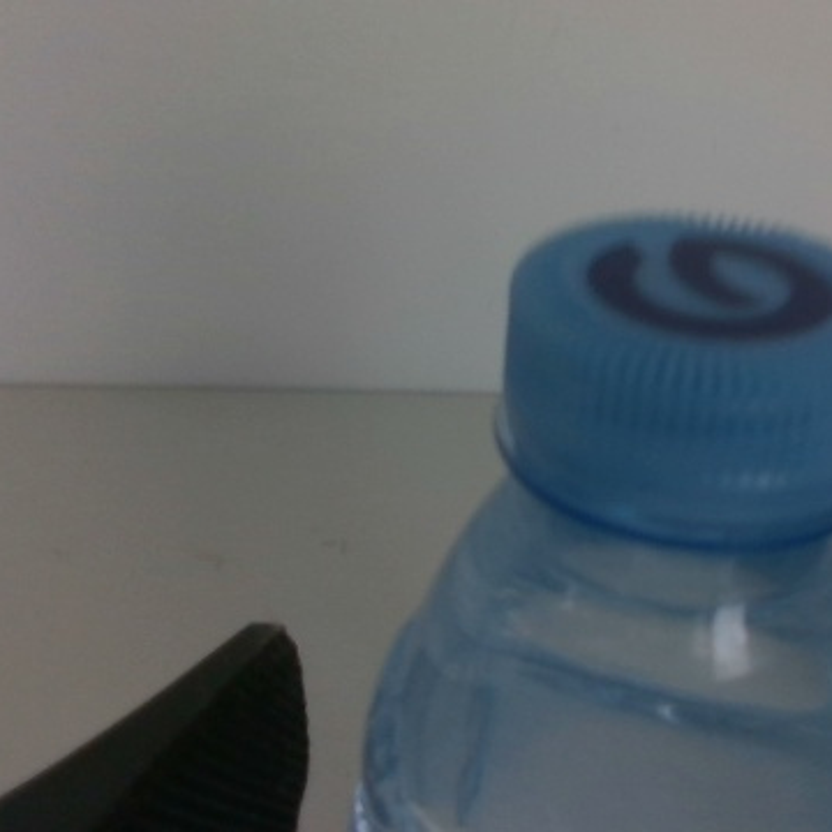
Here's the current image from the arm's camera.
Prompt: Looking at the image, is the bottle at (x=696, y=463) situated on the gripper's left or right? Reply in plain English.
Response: It's right for the bottle at (x=696, y=463).

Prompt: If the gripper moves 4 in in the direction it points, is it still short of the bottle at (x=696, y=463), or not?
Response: yes

